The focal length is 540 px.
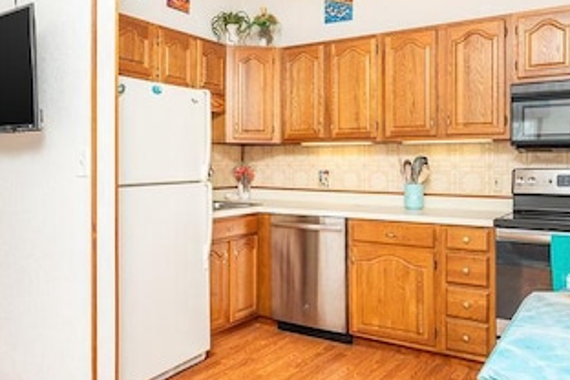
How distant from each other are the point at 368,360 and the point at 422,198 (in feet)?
4.07

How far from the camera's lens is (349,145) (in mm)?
4317

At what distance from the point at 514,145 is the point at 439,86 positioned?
23.6 inches

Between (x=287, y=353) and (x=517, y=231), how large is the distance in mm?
1594

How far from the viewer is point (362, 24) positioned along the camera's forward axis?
13.8ft

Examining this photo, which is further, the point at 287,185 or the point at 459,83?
the point at 287,185

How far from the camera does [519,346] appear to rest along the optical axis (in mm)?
1332

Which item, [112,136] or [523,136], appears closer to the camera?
[112,136]

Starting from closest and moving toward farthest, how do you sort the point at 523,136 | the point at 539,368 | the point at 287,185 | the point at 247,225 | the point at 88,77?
the point at 539,368, the point at 88,77, the point at 523,136, the point at 247,225, the point at 287,185

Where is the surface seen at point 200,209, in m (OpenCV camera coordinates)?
(-0.52, 0.11, 3.21)

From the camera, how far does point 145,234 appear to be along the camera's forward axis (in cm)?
285

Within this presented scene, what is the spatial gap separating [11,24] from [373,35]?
7.89ft

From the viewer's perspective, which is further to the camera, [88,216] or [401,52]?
[401,52]

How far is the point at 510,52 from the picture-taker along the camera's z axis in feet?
11.0

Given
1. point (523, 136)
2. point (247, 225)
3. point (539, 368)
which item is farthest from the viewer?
point (247, 225)

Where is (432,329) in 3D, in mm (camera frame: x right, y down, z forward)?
(911, 868, 3416)

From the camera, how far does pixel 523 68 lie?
3299 mm

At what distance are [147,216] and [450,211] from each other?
208 cm

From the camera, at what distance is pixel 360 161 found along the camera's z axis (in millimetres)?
4281

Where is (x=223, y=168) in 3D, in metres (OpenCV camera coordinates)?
(-0.53, -0.19, 4.59)

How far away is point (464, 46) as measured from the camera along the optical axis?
349cm

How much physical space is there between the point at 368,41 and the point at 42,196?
246 centimetres

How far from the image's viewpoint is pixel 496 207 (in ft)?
12.3
